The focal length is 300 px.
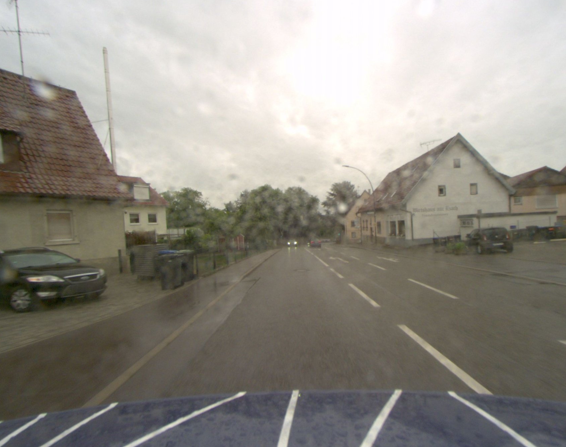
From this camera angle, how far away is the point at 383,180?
48.7 m

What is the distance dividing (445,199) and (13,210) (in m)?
30.5

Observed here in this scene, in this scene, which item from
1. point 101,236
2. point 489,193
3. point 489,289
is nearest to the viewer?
point 489,289

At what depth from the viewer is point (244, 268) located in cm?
1518

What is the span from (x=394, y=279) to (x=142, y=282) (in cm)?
917

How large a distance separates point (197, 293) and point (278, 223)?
231 ft

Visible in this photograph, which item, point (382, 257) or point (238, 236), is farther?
point (238, 236)

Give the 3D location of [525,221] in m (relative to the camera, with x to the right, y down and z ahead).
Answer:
(20.87, -0.12, 25.09)

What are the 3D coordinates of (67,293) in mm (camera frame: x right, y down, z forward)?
(-4864, 1601, 7064)

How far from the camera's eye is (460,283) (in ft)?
30.4

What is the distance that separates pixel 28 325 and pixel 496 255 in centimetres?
1932

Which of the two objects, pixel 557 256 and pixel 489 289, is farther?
pixel 557 256

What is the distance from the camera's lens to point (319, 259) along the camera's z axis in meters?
19.7

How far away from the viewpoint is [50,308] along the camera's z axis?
697cm

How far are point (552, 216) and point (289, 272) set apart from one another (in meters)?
25.2

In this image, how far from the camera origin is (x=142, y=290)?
990 centimetres

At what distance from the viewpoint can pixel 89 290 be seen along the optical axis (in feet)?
24.7

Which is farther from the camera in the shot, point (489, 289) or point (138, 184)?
point (138, 184)

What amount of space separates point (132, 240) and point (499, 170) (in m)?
38.0

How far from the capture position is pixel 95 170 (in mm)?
14504

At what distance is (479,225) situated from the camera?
2529 cm

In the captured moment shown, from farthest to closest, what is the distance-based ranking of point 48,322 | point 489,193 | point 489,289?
point 489,193 → point 489,289 → point 48,322

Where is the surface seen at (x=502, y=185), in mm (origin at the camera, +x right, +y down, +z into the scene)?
(21077, -3558, 28183)
